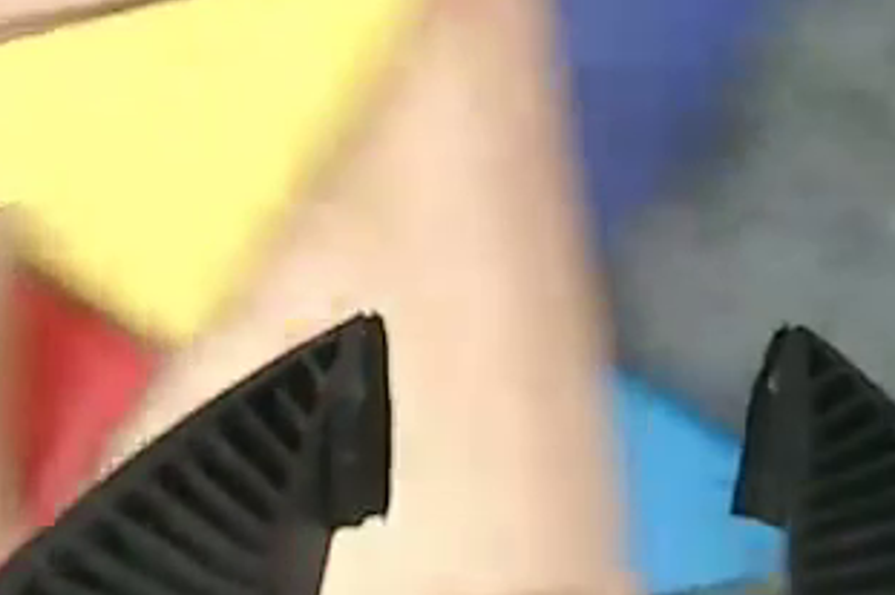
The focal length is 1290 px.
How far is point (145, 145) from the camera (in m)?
0.197
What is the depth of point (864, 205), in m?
0.200
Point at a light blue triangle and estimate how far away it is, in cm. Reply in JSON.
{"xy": [689, 547], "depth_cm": 19.6}
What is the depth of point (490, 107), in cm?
19.8
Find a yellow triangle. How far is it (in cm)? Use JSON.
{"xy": [145, 136], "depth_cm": 19.7}
